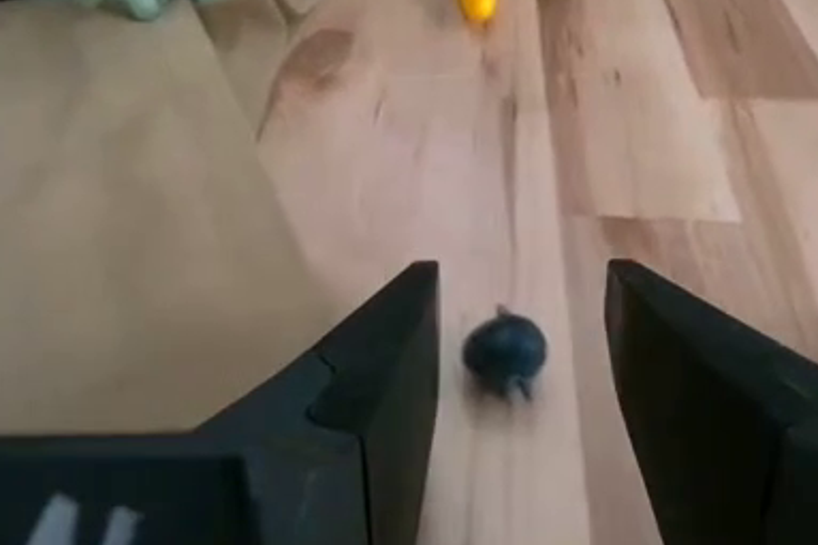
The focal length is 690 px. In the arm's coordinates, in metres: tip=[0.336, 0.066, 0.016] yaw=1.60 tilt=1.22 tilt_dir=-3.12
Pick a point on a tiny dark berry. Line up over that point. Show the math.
Tiny dark berry: pixel (507, 343)
Going straight down, the gripper lands at: (520, 356)
Error right in the picture ≈ -0.003 m
Error up in the picture ≈ 0.002 m
Picture right, in the arm's axes = (cos(yaw), sin(yaw)) = (cos(1.60), sin(1.60)) = (-0.029, 1.000)
Picture up, in the arm's axes = (-sin(yaw), cos(yaw)) = (-1.000, -0.029)
Move = error right · picture right + error up · picture up = -0.003 · (-0.029, 1.000) + 0.002 · (-1.000, -0.029) = (-0.002, -0.003) m
Goal = tip + move = (0.336, 0.066) + (-0.002, -0.003) = (0.334, 0.063) m
Distance to move = √((-0.002)² + (-0.003)²) = 0.004 m
Already lined up (within 0.02 m)? 0.004 < 0.02, so yes
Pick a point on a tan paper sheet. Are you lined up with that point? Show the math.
Tan paper sheet: pixel (37, 266)
Going straight down, the gripper lands at: (520, 356)
Error right in the picture ≈ -0.095 m
Error up in the picture ≈ 0.021 m
Picture right, in the arm's axes = (cos(yaw), sin(yaw)) = (cos(1.60), sin(1.60)) = (-0.029, 1.000)
Picture up, in the arm's axes = (-sin(yaw), cos(yaw)) = (-1.000, -0.029)
Move = error right · picture right + error up · picture up = -0.095 · (-0.029, 1.000) + 0.021 · (-1.000, -0.029) = (-0.018, -0.096) m
Goal = tip + move = (0.336, 0.066) + (-0.018, -0.096) = (0.318, -0.030) m
Distance to move = √((-0.018)² + (-0.096)²) = 0.098 m
Lined up (within 0.02 m)? 0.098 ≥ 0.02, so no
